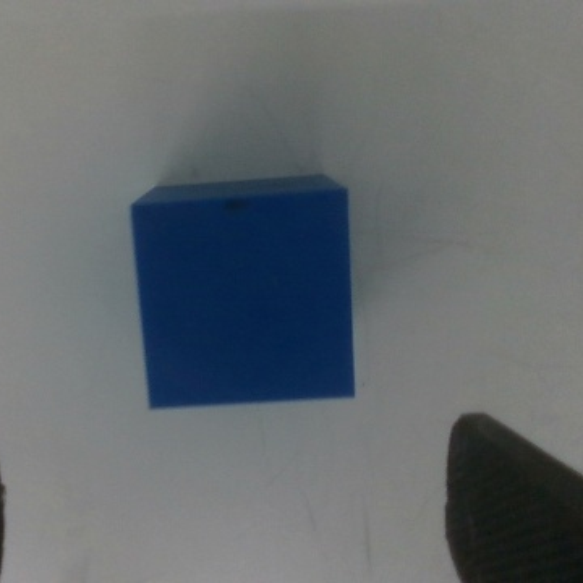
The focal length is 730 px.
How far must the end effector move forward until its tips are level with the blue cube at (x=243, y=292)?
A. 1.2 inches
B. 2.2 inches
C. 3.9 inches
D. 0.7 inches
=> B.
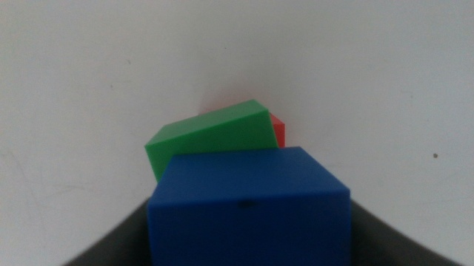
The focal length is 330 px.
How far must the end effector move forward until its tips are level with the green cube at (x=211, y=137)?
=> 0.8 inches
